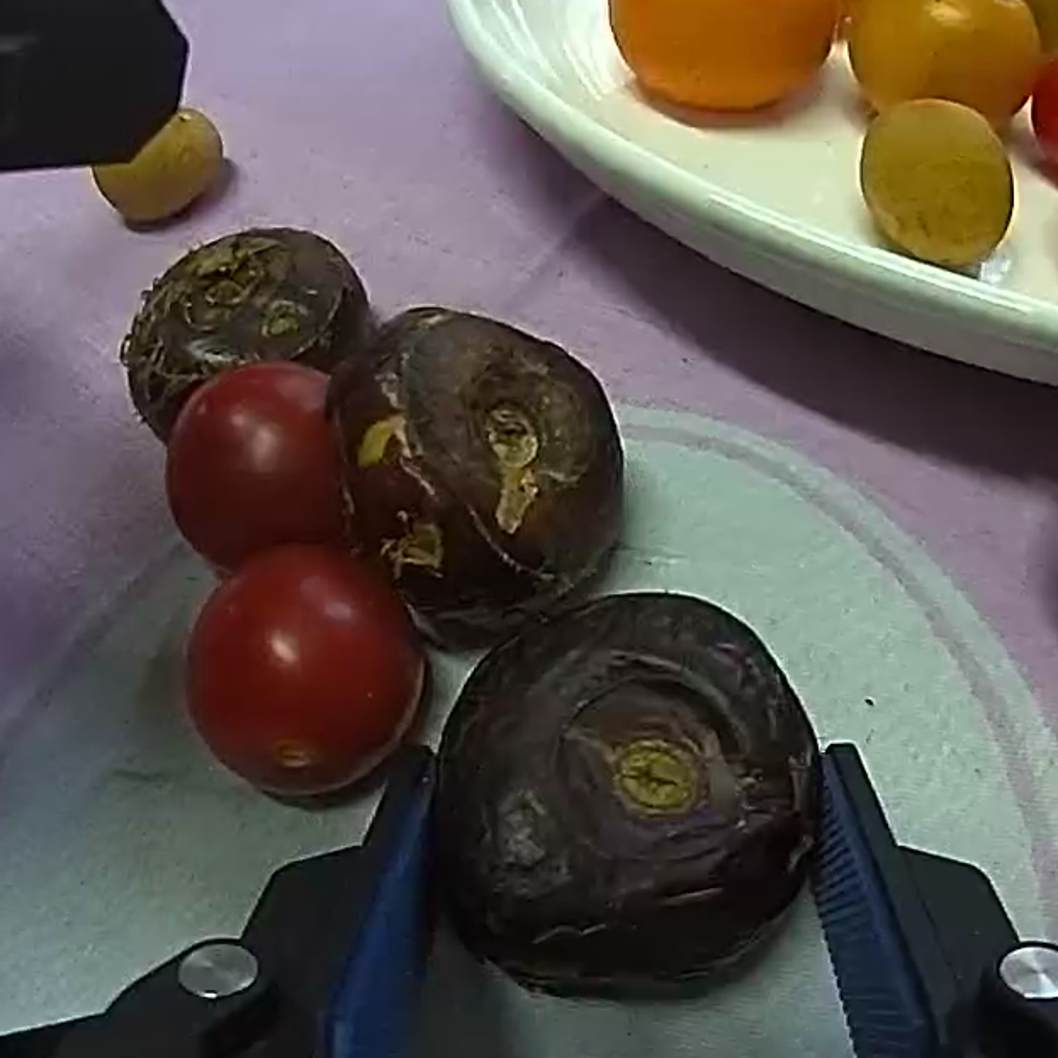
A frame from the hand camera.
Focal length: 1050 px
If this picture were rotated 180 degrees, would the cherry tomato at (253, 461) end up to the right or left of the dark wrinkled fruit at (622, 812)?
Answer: right
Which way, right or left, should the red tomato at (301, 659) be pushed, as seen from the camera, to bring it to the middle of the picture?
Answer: right
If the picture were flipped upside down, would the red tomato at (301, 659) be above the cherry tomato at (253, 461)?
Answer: yes
